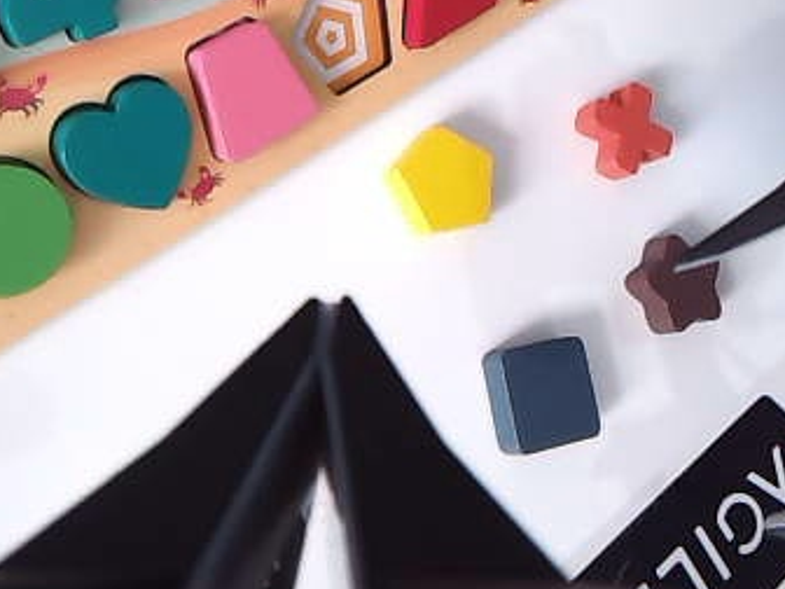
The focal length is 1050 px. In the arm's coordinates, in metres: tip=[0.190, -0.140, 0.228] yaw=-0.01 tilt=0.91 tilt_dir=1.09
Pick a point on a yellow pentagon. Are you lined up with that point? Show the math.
Yellow pentagon: at (440, 178)
Going straight down, the gripper lands at: (79, 431)
Offset right in the image ≈ 0.101 m
Offset up in the image ≈ 0.079 m
Image right, in the arm's axes = (cos(yaw), sin(yaw)) = (cos(-0.01), sin(-0.01)) = (1.000, -0.010)
Image up, in the arm's axes = (-sin(yaw), cos(yaw)) = (0.010, 1.000)
Move = offset right * image right + offset up * image up = 0.101 * (1.000, -0.010) + 0.079 * (0.010, 1.000) = (0.102, 0.078) m
Goal = tip + move = (0.190, -0.140) + (0.102, 0.078) = (0.292, -0.062) m
Distance to move = sqrt(0.102^2 + 0.078^2) = 0.128 m
Lined up (within 0.02 m)? 0.128 >= 0.02, so no
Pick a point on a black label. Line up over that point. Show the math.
Black label: at (695, 548)
Going straight down, the gripper lands at: (79, 431)
Offset right in the image ≈ 0.245 m
Offset up in the image ≈ -0.034 m
Image right, in the arm's axes = (cos(yaw), sin(yaw)) = (cos(-0.01), sin(-0.01)) = (1.000, -0.010)
Image up, in the arm's axes = (-sin(yaw), cos(yaw)) = (0.010, 1.000)
Move = offset right * image right + offset up * image up = 0.245 * (1.000, -0.010) + (-0.034) * (0.010, 1.000) = (0.245, -0.036) m
Goal = tip + move = (0.190, -0.140) + (0.245, -0.036) = (0.435, -0.176) m
Distance to move = sqrt(0.245^2 + (-0.036)^2) = 0.248 m
Lined up to begin with (within 0.02 m)? 0.248 >= 0.02, so no
